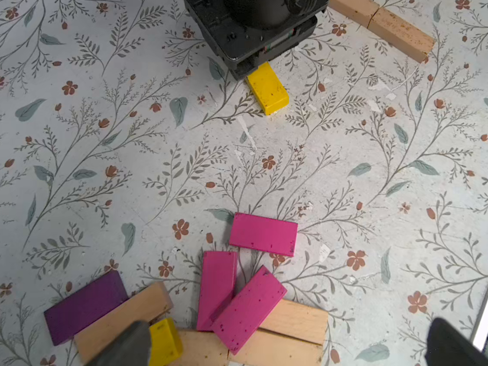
Query: Name the side of the yellow block @ x=267, y=88 where the purple block @ x=84, y=305 is, left or right.
Result: left
Query: With the origin at the purple block @ x=84, y=305 and x increasing to the left in the image, is the yellow block @ x=267, y=88's x coordinate positive or negative?
Result: negative
Query: Viewing this photo on a small screen that starts at the top and scrolls down, which of the purple block @ x=84, y=305 or the yellow block @ x=267, y=88 comes into view last?
Result: the purple block
